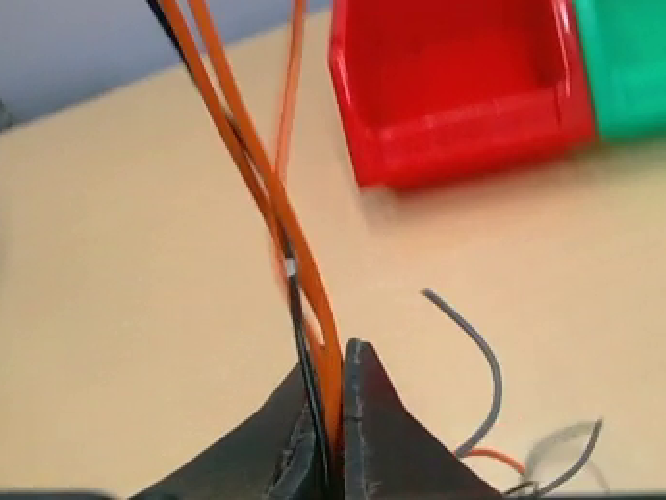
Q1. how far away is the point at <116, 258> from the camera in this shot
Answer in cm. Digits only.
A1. 44.9

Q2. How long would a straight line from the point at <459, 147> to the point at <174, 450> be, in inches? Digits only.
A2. 7.7

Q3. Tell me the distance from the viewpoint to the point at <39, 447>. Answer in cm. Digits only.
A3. 36.0

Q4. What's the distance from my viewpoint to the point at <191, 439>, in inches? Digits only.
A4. 13.3

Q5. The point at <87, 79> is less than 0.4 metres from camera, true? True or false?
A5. False.

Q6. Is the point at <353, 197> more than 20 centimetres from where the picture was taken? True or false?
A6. True.

